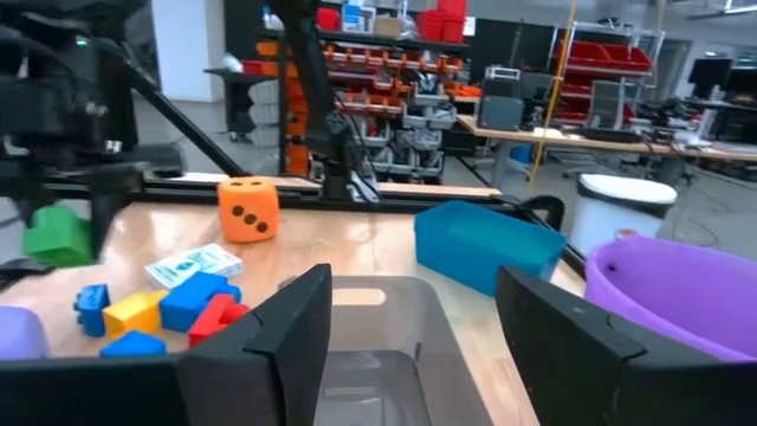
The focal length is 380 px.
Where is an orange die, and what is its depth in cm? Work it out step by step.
Pixel: (247, 207)
Endpoints: (247, 178), (251, 241)
Size in pixels = √((251 - 247)² + (241 - 178)²) = 63 px
Actual size ≈ 9.6 cm
Depth = focal length × actual size / size in pixels = 380 × 9.6 / 63 = 57.9 cm
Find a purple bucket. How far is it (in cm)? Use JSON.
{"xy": [674, 290], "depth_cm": 34.8}
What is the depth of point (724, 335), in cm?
33.1
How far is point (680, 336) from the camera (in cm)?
22.4
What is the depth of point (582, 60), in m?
4.260
